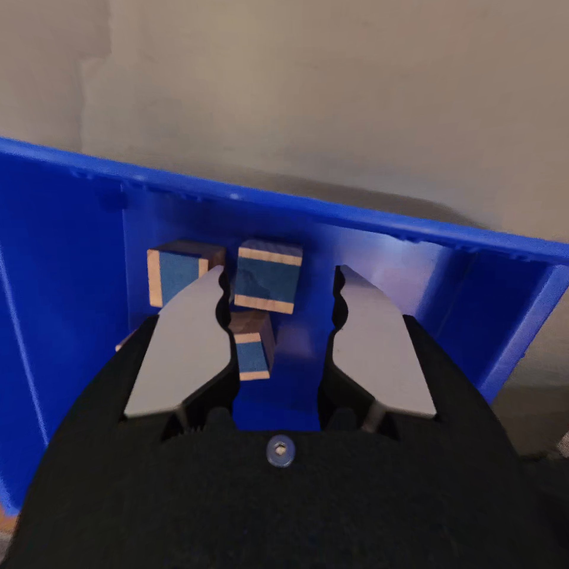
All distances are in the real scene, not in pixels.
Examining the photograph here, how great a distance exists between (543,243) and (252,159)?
15.4 cm

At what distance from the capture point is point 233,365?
0.235 feet

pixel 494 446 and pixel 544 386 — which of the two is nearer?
pixel 494 446

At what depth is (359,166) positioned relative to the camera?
0.16 metres

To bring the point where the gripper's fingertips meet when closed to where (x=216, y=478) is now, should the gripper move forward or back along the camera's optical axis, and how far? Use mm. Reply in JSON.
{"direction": "back", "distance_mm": 98}

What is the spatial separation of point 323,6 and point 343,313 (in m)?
0.17

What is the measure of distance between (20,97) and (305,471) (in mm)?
267

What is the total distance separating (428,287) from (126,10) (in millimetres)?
265

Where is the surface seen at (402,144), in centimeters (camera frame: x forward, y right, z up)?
(15.4, 7.6, 9.0)

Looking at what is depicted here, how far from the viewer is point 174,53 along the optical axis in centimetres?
14.6

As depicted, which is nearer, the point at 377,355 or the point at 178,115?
the point at 377,355

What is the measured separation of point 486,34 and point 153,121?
0.20m

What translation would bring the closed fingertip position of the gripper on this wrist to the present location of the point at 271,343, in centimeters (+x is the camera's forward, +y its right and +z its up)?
(5.1, -0.9, -5.7)

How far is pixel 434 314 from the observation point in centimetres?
19.2

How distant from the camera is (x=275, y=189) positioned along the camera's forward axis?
169 millimetres

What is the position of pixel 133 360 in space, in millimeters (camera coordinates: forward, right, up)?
(72, -46, -23)

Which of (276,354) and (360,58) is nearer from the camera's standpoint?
(360,58)

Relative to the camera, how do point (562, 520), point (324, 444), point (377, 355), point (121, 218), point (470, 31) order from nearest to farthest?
point (324, 444), point (377, 355), point (470, 31), point (121, 218), point (562, 520)

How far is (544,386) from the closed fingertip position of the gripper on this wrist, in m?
0.26

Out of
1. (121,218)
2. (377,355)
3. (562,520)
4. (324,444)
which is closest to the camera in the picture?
(324,444)

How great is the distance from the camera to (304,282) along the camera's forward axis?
0.622ft

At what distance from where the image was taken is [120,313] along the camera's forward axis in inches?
7.85

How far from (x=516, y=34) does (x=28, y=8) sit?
11.13 inches

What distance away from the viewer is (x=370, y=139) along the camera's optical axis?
15.4 cm

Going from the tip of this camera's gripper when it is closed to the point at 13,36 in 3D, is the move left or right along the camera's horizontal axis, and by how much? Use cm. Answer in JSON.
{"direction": "left", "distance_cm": 16.7}

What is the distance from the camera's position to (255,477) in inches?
1.78

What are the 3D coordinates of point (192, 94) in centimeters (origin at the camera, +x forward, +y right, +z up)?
(15.3, -5.9, 12.1)
